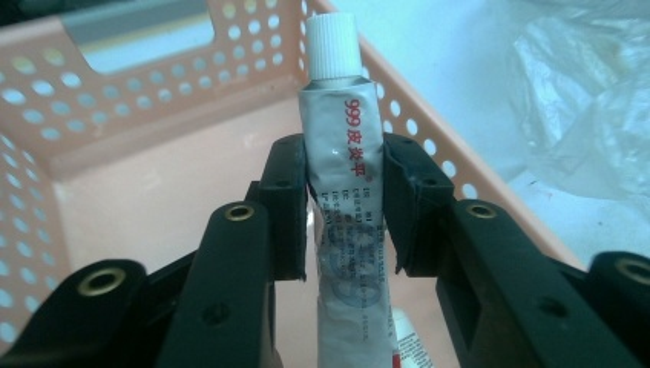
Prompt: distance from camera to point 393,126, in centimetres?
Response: Approximately 19.1 cm.

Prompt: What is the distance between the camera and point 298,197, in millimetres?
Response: Approximately 79 mm.

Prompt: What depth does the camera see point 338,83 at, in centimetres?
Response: Approximately 8.3 cm.

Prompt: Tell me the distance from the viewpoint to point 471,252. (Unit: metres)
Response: Approximately 0.066 m.

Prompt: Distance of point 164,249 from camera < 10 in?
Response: Yes.

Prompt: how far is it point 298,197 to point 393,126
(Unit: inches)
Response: Approximately 5.0 in.

